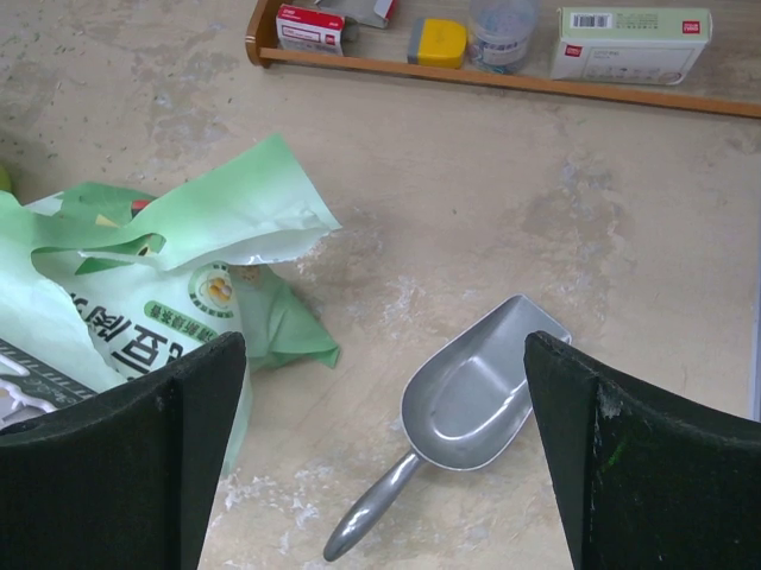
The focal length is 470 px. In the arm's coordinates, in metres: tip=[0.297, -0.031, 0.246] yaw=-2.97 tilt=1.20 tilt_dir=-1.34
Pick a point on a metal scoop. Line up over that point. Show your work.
Metal scoop: at (466, 403)
Going straight down, the gripper lands at: (429, 397)
Gap right in the picture: about 0.028 m
Gap up in the picture: about -0.004 m
Picture right, in the arm's axes = (cos(yaw), sin(yaw)) = (cos(-2.97), sin(-2.97)) = (-0.985, -0.171)
Picture up, in the arm's axes = (-sin(yaw), cos(yaw)) = (0.171, -0.985)
Move = gap right * picture right + gap up * picture up = 0.028 * (-0.985, -0.171) + (-0.004) * (0.171, -0.985) = (-0.028, -0.001) m
New position = tip + move = (0.297, -0.031) + (-0.028, -0.001) = (0.269, -0.032) m
Length of the move = sqrt((-0.028)^2 + (-0.001)^2) = 0.028 m
Lined up before the move (within 0.02 m)? 0.028 >= 0.02, so no
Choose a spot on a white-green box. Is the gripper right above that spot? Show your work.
White-green box: at (651, 46)
Going straight down, the gripper lands at: (429, 397)
Gap right in the picture: about 0.190 m
Gap up in the picture: about 0.270 m
Picture right, in the arm's axes = (cos(yaw), sin(yaw)) = (cos(-2.97), sin(-2.97)) = (-0.985, -0.171)
Picture up, in the arm's axes = (-sin(yaw), cos(yaw)) = (0.171, -0.985)
Move = gap right * picture right + gap up * picture up = 0.190 * (-0.985, -0.171) + 0.270 * (0.171, -0.985) = (-0.141, -0.298) m
New position = tip + move = (0.297, -0.031) + (-0.141, -0.298) = (0.156, -0.329) m
Length of the move = sqrt((-0.141)^2 + (-0.298)^2) = 0.330 m
Lined up (within 0.02 m)? 0.330 >= 0.02, so no
